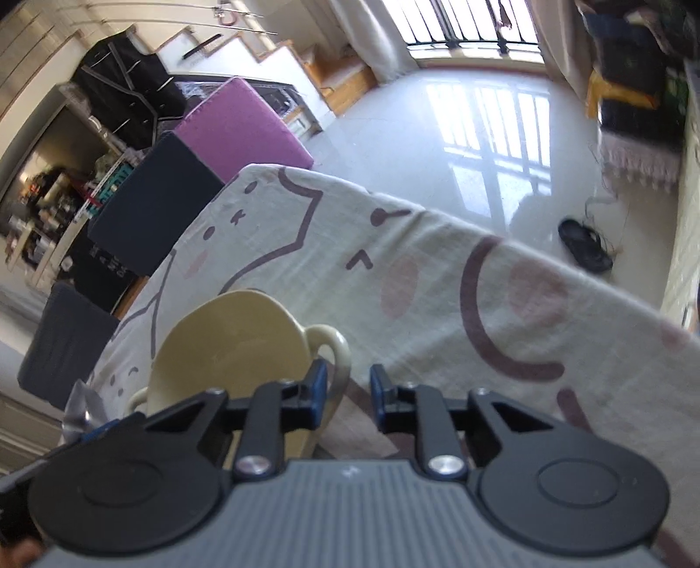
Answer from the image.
pixel of the slipper: column 585, row 249
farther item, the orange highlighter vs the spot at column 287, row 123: Not found.
Euclidean the spot at column 114, row 161–the spot at column 312, row 57: 1.71m.
